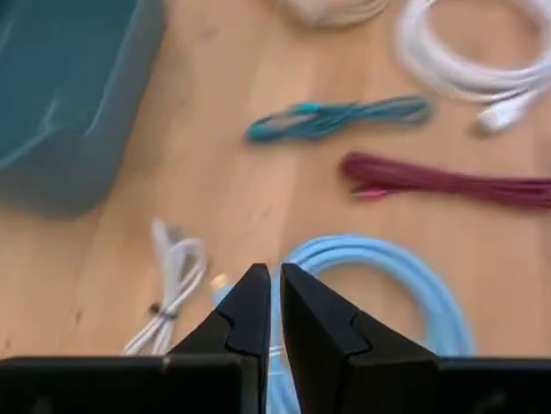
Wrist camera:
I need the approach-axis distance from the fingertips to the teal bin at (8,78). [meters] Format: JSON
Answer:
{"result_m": 0.253}
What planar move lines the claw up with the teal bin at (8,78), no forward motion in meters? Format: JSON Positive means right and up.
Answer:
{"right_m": -0.216, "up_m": 0.054}
